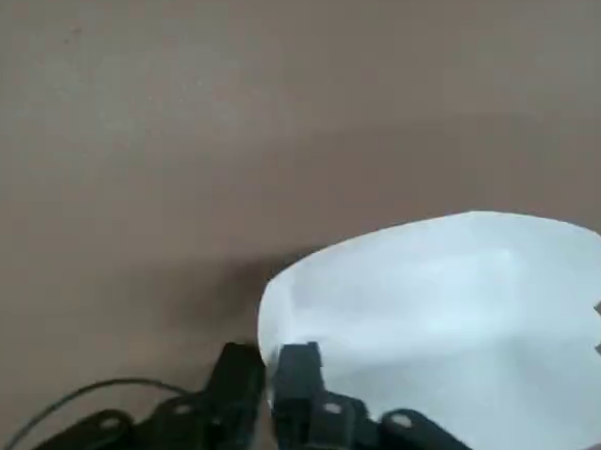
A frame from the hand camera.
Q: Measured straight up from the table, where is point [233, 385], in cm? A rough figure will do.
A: It's 7 cm up.
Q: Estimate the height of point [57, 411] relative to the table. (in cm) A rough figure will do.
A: Its height is 0 cm.
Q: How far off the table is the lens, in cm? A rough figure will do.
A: It's 18 cm up.
